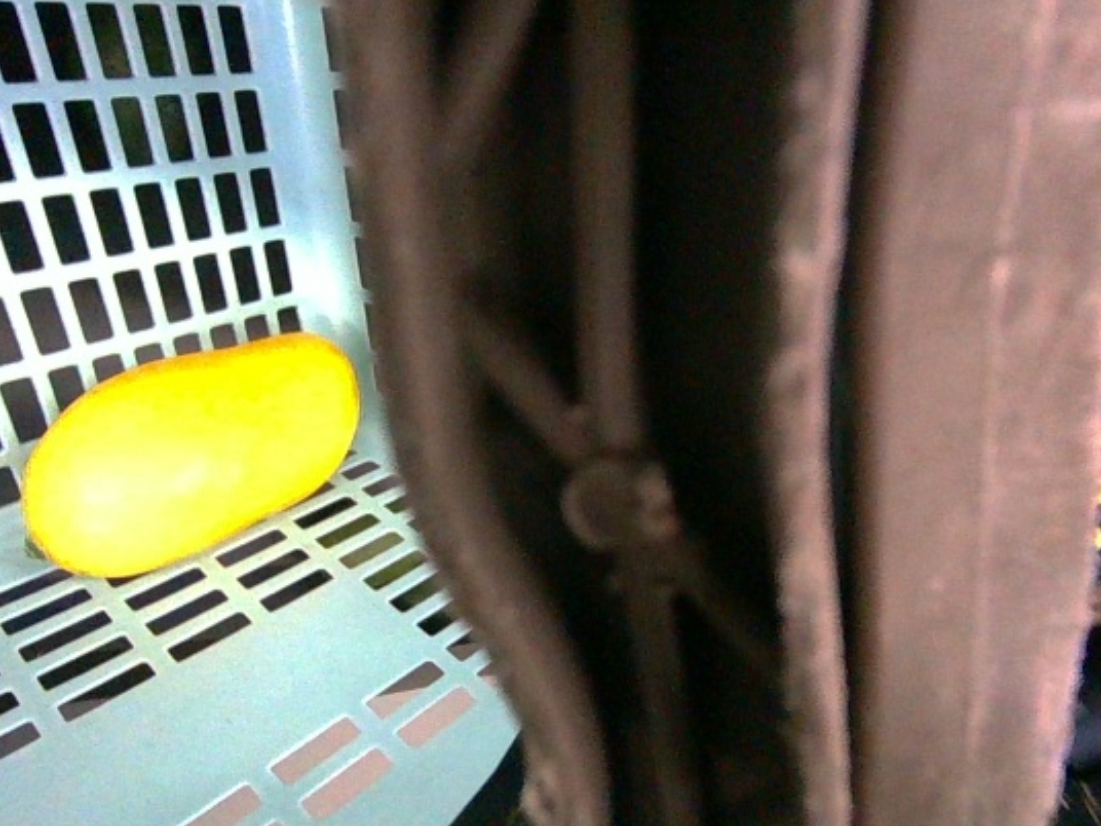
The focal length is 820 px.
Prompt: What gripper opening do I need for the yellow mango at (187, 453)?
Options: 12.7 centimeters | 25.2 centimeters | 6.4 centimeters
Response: 6.4 centimeters

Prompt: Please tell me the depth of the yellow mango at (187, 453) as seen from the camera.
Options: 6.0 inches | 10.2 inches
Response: 10.2 inches

